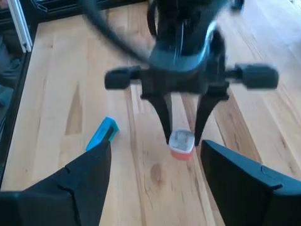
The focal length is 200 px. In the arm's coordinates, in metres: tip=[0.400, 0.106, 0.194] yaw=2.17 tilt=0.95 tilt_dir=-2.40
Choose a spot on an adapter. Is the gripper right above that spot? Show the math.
Adapter: at (180, 144)
Where the gripper would land: (177, 207)
Offset right in the image ≈ 0.012 m
Offset up in the image ≈ 0.062 m
Image right, in the arm's axes = (cos(yaw), sin(yaw)) = (cos(2.17), sin(2.17)) = (-0.564, 0.826)
Image up, in the arm's axes = (-sin(yaw), cos(yaw)) = (-0.826, -0.564)
Move = offset right × image right + offset up × image up = 0.012 × (-0.564, 0.826) + 0.062 × (-0.826, -0.564) = (-0.058, -0.025) m
Goal = tip + move = (0.400, 0.106) + (-0.058, -0.025) = (0.342, 0.081) m
Length of the move = √((-0.058)² + (-0.025)²) = 0.063 m
Lined up (within 0.02 m)? 0.063 ≥ 0.02, so no
